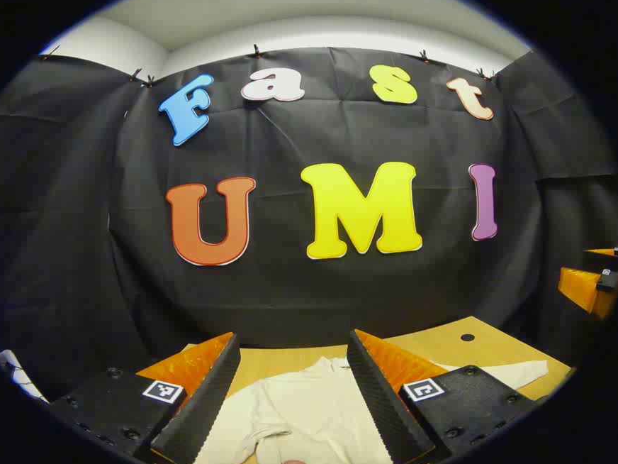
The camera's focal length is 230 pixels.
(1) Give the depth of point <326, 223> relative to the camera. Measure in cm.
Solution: 59.8 cm.
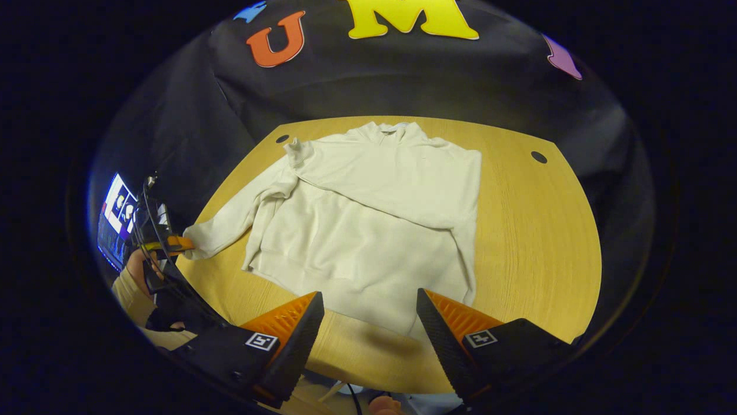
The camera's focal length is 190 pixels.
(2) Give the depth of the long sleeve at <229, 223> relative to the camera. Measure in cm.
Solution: 36.9 cm.
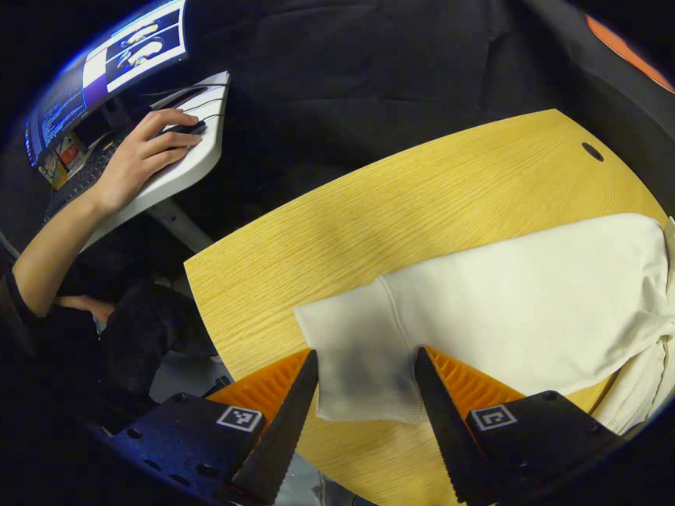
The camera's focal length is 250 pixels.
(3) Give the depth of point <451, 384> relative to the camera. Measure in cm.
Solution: 9.2 cm.
